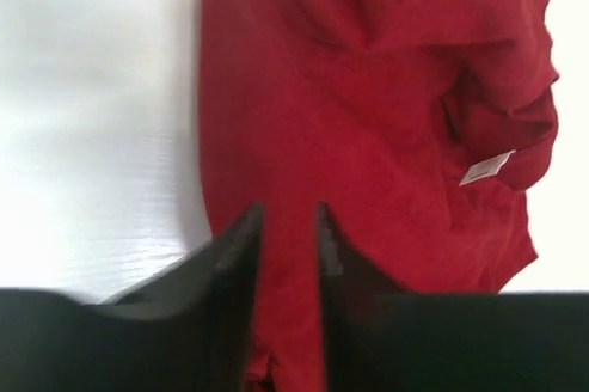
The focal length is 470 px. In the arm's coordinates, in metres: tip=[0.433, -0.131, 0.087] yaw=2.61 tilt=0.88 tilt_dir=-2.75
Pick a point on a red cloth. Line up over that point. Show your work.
Red cloth: at (376, 46)
Where the gripper would land: (203, 169)
Offset right in the picture ≈ 0.062 m
Offset up in the picture ≈ 0.052 m
Picture right, in the arm's axes = (cos(yaw), sin(yaw)) = (cos(2.61), sin(2.61)) = (-0.862, 0.507)
Picture up, in the arm's axes = (-sin(yaw), cos(yaw)) = (-0.507, -0.862)
Move = offset right * picture right + offset up * picture up = 0.062 * (-0.862, 0.507) + 0.052 * (-0.507, -0.862) = (-0.080, -0.013) m
Goal = tip + move = (0.433, -0.131) + (-0.080, -0.013) = (0.353, -0.144) m
Length of the move = sqrt((-0.080)^2 + (-0.013)^2) = 0.081 m
Already lined up (within 0.02 m)? 0.081 >= 0.02, so no
